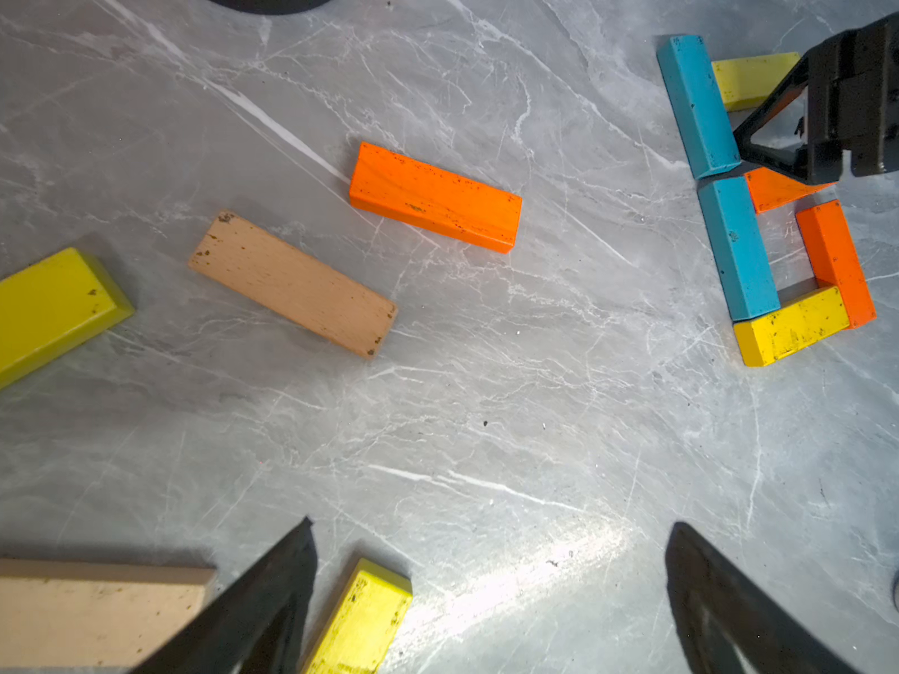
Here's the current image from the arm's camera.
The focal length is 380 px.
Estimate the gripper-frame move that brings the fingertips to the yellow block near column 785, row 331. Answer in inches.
Right 7.7 in; down 1.0 in; forward 6.4 in
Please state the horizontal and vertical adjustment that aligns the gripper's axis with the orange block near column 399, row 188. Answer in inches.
Left 1.9 in; up 2.4 in
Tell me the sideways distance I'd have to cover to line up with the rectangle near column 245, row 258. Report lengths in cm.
Left 11.3 cm
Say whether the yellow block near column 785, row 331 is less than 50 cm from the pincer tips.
Yes
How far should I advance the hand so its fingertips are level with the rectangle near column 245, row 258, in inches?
About 4.1 in
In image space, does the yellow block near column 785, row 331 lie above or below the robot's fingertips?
Above
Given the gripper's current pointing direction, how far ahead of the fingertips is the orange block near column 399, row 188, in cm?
About 14.1 cm
